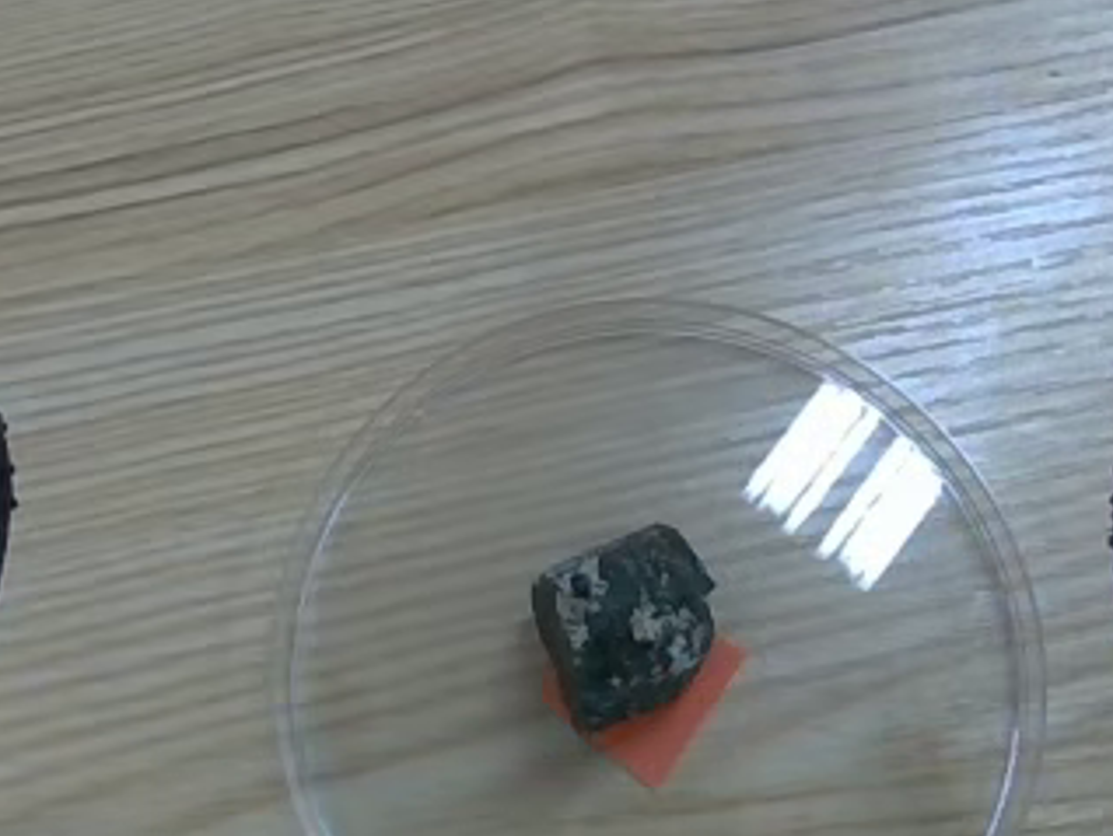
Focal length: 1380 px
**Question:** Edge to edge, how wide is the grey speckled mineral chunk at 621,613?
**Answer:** Approx. 2.0 cm.

